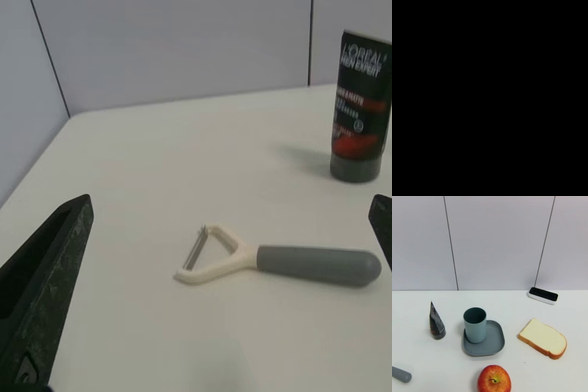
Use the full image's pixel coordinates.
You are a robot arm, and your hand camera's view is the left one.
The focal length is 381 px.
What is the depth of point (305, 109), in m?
0.534
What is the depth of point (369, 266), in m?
0.252
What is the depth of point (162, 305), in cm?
27.1
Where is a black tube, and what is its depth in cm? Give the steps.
Position in the image: (364, 106)
Edges: (348, 182), (372, 37)
Size in the image = √((372 - 348)² + (182 - 37)²) = 147 px
True size ≈ 12.7 cm
Distance from the camera = focal length × true size / size in the image = 381 × 12.7 / 147 = 32.9 cm
